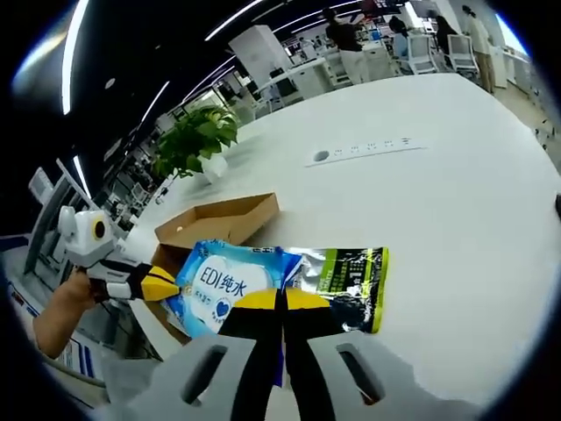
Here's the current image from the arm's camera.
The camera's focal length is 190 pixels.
**What is the depth value of point <132, 260>?**
Approx. 19.1 centimeters

**Tell me how much more distant point <209, 80> is than point <431, 137>.**
Approx. 441.4 centimeters

**Which is more close to camera, point <278, 220> or point <287, 281>?**
Point <287, 281>

**Looking from the camera, how much further away is point <182, 110> than point <220, 148>?**
Approx. 442.9 centimeters

**Taking depth into account, what's the distance between point <431, 137> and point <182, 110>?**
Approx. 685.2 centimeters

